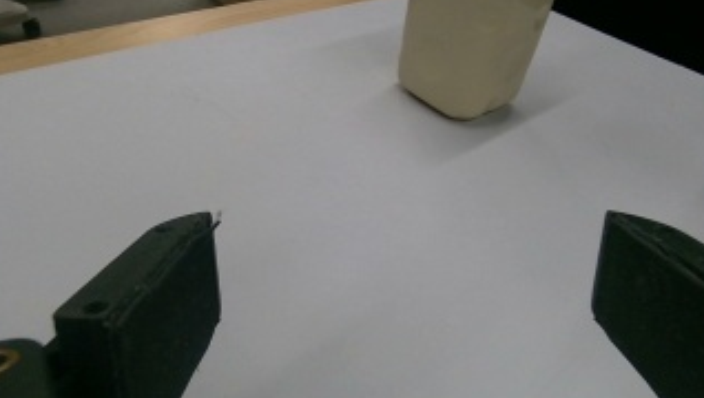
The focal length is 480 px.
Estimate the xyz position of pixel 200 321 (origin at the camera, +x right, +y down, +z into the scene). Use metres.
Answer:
(-0.028, 0.023, 0.087)

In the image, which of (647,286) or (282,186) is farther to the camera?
(282,186)

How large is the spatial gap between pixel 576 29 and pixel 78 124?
511 millimetres

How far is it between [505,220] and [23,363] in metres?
0.27

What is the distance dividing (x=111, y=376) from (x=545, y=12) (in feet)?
1.16

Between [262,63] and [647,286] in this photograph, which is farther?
[262,63]

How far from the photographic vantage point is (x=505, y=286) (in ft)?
0.82

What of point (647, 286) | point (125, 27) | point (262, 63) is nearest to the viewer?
point (647, 286)

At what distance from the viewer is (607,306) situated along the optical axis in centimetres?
9.2

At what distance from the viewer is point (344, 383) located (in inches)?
7.94

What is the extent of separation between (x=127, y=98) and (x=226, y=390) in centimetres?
23.7

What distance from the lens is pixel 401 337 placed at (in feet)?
0.73

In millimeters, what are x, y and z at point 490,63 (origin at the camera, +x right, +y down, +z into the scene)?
(94, -93, 328)

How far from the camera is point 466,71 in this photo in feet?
1.09

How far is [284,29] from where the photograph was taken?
0.46 m

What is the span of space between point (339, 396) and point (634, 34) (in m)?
0.92

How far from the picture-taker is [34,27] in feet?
5.34

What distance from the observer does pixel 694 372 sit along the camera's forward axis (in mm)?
72

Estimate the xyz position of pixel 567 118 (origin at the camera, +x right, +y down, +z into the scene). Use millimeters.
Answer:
(175, -65, 387)

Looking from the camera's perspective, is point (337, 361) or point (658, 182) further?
point (658, 182)

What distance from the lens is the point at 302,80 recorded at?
389 millimetres

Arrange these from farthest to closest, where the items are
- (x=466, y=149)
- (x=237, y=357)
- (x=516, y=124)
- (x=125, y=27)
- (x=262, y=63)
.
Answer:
(x=125, y=27)
(x=262, y=63)
(x=516, y=124)
(x=466, y=149)
(x=237, y=357)

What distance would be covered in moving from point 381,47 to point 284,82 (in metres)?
0.12
